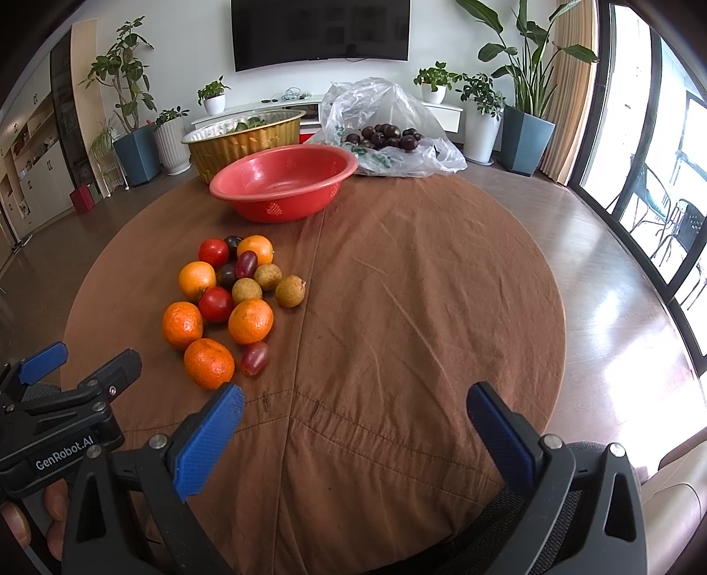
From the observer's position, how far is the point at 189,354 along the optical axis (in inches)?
6.56

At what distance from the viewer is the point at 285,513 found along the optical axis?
126 mm

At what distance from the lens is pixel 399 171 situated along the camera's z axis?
14.72 inches

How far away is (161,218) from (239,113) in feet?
5.922

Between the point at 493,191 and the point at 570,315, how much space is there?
0.991 m

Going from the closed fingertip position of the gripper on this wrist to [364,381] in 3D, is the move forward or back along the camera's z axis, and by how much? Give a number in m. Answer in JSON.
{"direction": "forward", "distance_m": 0.060}

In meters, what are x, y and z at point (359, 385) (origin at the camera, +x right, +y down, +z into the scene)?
(0.003, 0.056, 0.187)

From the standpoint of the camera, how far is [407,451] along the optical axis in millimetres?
155

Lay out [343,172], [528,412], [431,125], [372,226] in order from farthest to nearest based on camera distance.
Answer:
[431,125] > [372,226] > [343,172] > [528,412]

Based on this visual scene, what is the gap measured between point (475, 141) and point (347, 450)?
7.239 feet

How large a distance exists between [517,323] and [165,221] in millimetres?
500

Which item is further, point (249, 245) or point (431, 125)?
point (431, 125)

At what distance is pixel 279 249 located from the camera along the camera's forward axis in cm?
28.7

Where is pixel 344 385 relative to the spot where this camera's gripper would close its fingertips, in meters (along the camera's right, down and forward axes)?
(-0.008, 0.019, 0.057)

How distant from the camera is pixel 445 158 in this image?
333 millimetres

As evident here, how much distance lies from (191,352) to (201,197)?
13.71 inches

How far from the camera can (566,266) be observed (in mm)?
1039

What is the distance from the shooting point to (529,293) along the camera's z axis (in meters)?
0.248

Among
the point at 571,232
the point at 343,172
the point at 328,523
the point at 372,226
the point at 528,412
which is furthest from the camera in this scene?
the point at 571,232

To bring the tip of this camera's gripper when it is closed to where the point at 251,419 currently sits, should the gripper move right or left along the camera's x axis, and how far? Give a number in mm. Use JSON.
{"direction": "left", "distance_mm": 72}

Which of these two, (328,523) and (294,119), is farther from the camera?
(294,119)

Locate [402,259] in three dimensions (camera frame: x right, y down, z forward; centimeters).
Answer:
(4.9, -4.9, 27.6)

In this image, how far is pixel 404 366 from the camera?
0.647ft

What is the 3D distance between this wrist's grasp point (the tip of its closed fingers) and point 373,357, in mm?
74

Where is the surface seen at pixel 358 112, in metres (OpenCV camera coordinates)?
(0.006, -0.352, 0.400)

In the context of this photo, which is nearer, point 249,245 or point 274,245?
point 249,245

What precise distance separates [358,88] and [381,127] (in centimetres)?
9.6
